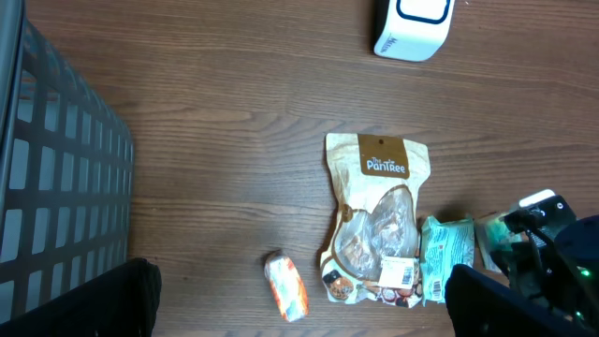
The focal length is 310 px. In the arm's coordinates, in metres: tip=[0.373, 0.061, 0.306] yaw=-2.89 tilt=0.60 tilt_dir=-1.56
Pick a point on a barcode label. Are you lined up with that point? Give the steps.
Barcode label: at (437, 296)
Going straight down, the gripper lands at: (261, 224)
Offset right in the image ≈ 0.239 m
Offset up in the image ≈ -0.097 m
Image right, in the arm's axes = (cos(yaw), sin(yaw)) = (cos(-2.89), sin(-2.89)) = (-0.969, -0.249)
Image up, in the arm's axes = (-sin(yaw), cos(yaw)) = (0.249, -0.969)
Move = offset right × image right + offset up × image up = 0.239 × (-0.969, -0.249) + (-0.097) × (0.249, -0.969) = (-0.256, 0.034) m
Target = tip + move = (0.373, 0.061) + (-0.256, 0.034) = (0.117, 0.095) m
Distance to move = √((-0.256)² + 0.034²) = 0.258 m
Lined up (within 0.02 m)? 0.258 ≥ 0.02, so no
